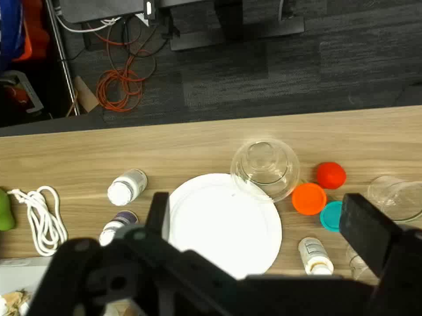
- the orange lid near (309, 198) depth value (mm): 515
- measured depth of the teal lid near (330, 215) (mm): 519
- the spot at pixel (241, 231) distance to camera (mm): 593
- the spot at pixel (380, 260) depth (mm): 130
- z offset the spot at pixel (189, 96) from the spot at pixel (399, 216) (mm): 1074
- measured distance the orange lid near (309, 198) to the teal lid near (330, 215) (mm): 43
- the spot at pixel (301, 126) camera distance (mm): 545
